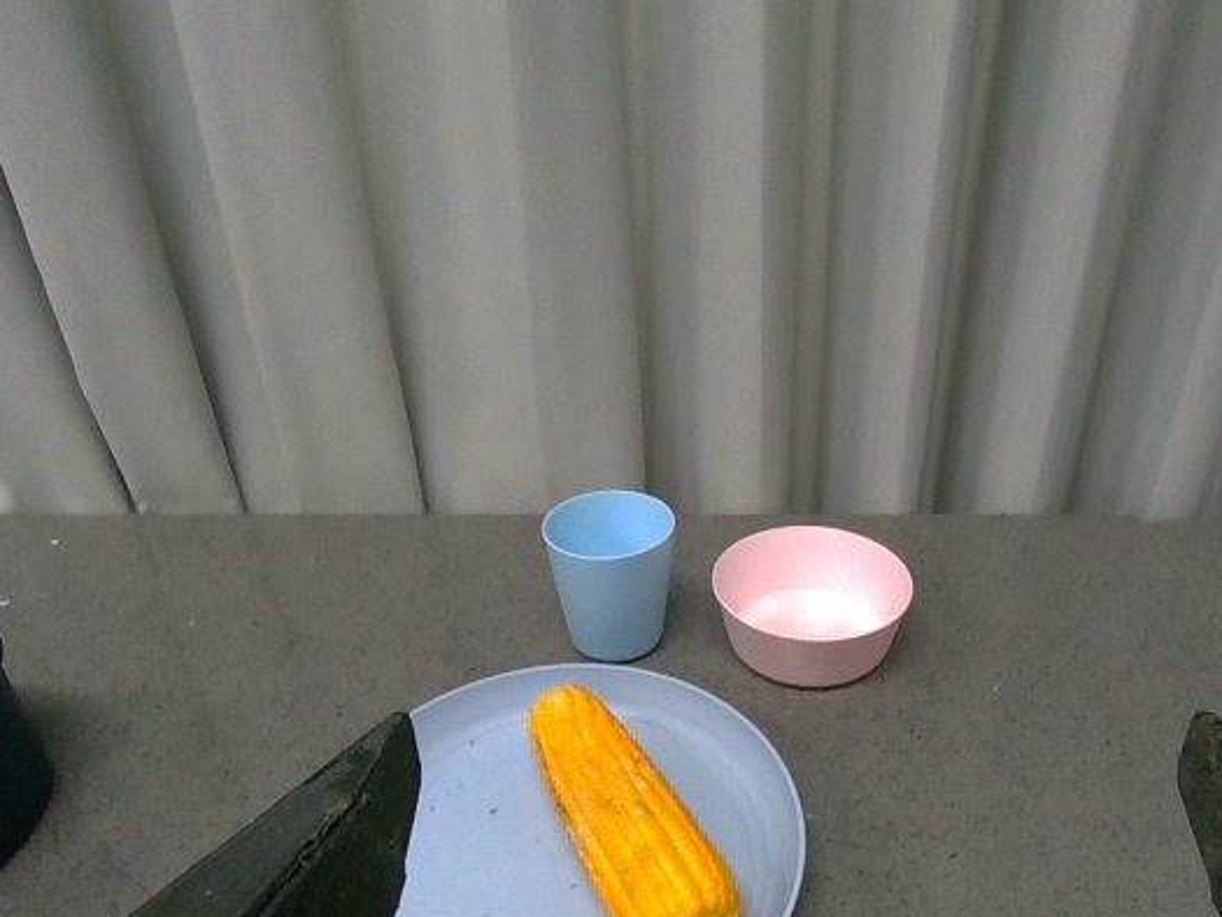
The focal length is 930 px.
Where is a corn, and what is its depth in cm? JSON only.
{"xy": [631, 825], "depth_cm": 38.8}
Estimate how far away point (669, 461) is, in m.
0.725
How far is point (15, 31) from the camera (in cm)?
53.4
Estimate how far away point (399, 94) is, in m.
0.579
